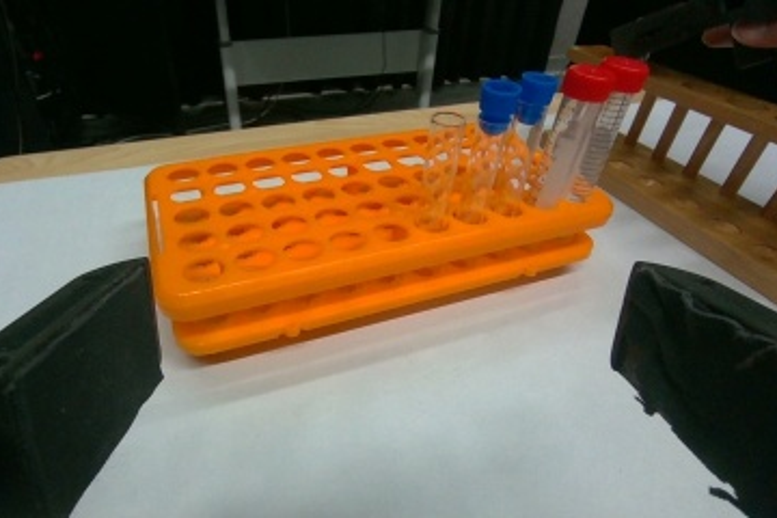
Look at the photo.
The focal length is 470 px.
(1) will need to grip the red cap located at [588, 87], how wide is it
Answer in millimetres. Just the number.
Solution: 20
